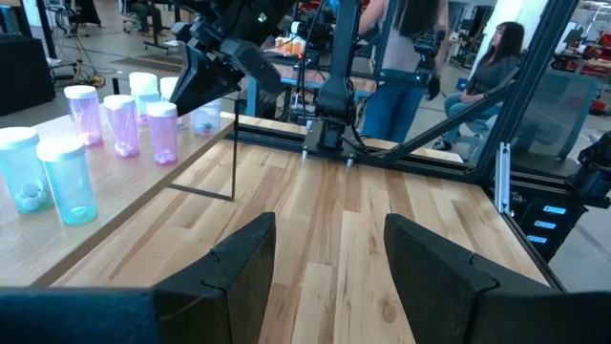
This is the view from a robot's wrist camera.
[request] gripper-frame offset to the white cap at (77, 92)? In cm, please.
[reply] left 24.5, up 2.8, forward 22.3
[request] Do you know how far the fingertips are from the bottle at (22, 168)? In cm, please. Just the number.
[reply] 24.9
